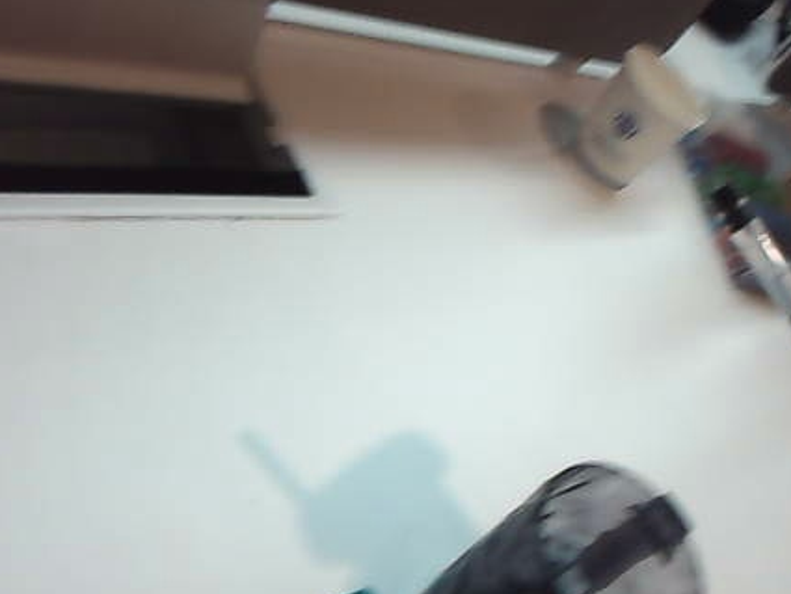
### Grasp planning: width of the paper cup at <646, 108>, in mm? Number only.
59

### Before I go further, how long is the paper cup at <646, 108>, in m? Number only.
0.093

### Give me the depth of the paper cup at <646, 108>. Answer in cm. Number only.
58.7

